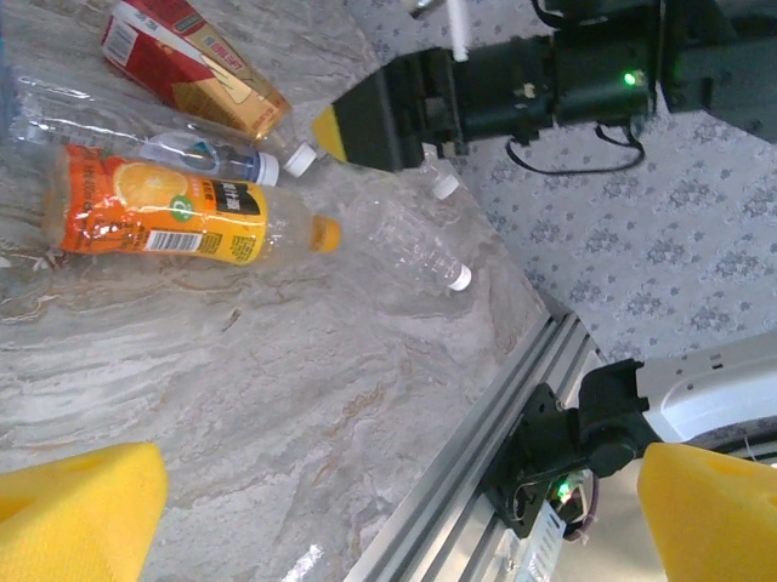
Prompt: If a robot mixed up left and right and fetched what it thought was the right one of the orange label seen at (130, 206) and the white cap seen at (300, 160) in this image, which would it bring, the white cap seen at (300, 160) or the orange label seen at (130, 206)?
1: the white cap 2: the orange label
Response: 2

Prompt: Would a robot that believes the white cap seen at (300, 160) is further right than the white barcode label seen at (160, 239) in this view be mistaken?
1: no 2: yes
Response: 1

Prompt: Moving straight at a fixed speed, which of the white cap seen at (300, 160) or the orange label seen at (130, 206) would take the camera more seconds to touch?
1: the white cap 2: the orange label
Response: 1

Prompt: Dragging both straight at the camera, does the white cap seen at (300, 160) reach it after the orange label seen at (130, 206)?
1: no 2: yes
Response: 2

